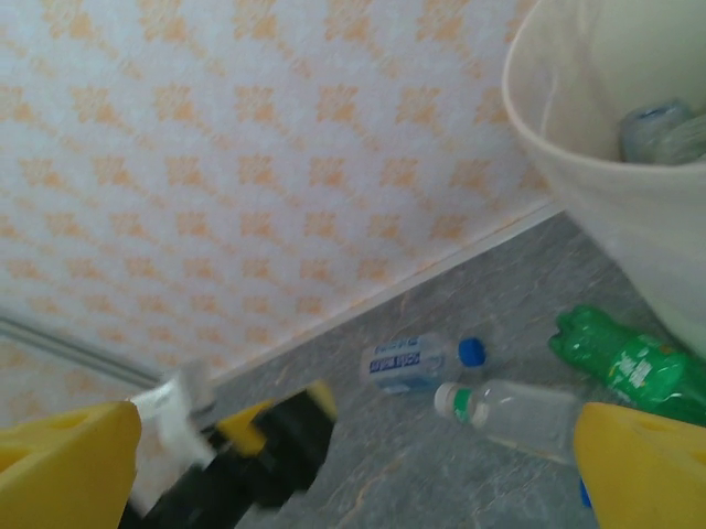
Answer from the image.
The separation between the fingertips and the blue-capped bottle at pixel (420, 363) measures 434 mm.
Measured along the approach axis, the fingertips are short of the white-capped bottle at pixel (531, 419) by 224 mm.
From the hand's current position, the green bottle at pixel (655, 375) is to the right.
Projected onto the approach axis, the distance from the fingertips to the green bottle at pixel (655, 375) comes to 203 mm.
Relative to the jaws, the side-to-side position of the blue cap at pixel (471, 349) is 130 mm right.
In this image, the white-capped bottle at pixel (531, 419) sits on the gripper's right.
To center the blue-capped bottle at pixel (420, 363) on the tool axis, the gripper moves 75 mm right and 261 mm down.
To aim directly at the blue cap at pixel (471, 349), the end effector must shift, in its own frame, down.
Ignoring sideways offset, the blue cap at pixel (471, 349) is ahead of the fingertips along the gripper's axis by 331 mm.
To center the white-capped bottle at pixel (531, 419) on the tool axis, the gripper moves 160 mm right and 233 mm down.
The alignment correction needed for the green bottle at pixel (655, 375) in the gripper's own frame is 242 mm right and 163 mm down.
